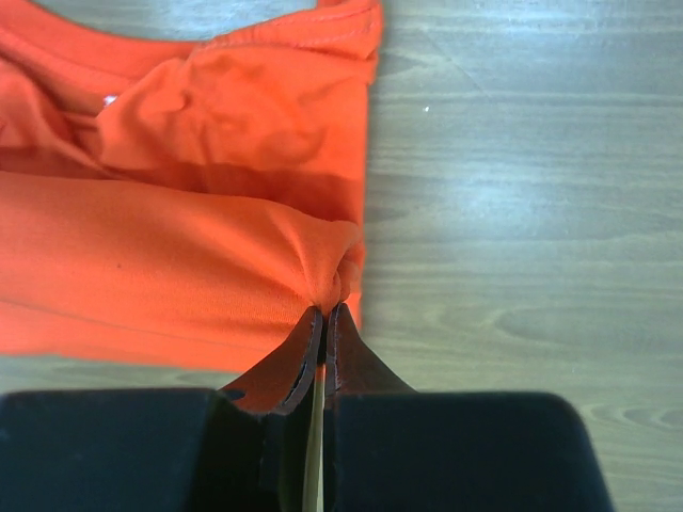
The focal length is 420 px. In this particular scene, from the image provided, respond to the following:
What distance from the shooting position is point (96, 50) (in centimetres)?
19.1

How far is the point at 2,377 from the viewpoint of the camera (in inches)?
12.48

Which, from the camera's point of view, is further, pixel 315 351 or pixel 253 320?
pixel 253 320

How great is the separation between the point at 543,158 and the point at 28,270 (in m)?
0.235

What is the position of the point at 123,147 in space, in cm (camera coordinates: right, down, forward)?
(-10.1, -5.1, 19.2)

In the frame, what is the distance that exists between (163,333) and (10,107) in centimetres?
13.4

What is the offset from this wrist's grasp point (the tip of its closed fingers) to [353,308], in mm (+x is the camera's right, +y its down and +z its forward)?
(11, 9, 92)

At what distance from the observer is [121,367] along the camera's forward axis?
0.299 m

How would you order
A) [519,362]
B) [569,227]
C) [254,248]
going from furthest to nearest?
[519,362]
[569,227]
[254,248]

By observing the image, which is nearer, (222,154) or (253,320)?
(253,320)

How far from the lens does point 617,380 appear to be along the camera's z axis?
0.858ft

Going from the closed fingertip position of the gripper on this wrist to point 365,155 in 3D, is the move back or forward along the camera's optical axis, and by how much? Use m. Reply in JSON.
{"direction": "forward", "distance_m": 0.049}

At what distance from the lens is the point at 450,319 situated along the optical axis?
25.1cm

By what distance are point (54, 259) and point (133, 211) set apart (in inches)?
1.52

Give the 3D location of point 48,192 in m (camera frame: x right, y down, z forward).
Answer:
(-0.120, -0.027, 0.170)

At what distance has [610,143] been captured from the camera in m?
0.194

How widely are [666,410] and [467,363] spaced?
134mm

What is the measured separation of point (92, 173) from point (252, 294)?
4.28 inches

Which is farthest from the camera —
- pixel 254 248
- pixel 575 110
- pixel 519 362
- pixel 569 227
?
pixel 519 362

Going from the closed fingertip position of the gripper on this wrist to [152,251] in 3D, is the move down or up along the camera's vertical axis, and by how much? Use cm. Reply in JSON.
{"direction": "up", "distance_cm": 2.2}

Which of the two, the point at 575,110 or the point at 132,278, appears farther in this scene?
the point at 575,110

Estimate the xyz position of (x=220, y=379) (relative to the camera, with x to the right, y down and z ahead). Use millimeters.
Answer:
(-86, 84, 294)

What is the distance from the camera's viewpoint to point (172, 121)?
0.191 meters

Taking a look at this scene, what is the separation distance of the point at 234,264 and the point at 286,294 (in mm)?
25

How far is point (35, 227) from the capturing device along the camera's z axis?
16.9 centimetres

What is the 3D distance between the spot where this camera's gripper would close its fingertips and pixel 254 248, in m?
0.039

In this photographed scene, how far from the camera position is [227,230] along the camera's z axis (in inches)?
6.46
